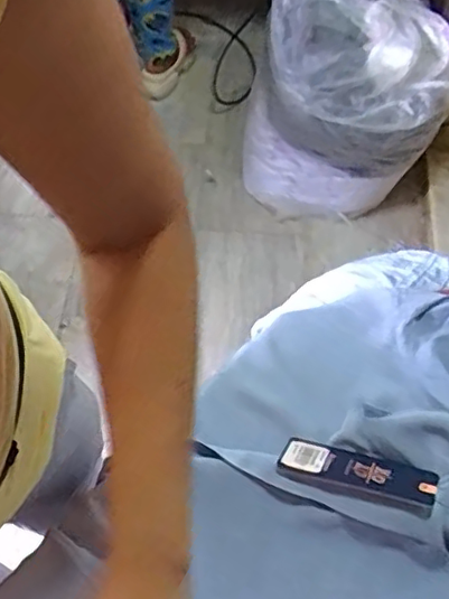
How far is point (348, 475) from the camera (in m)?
0.520
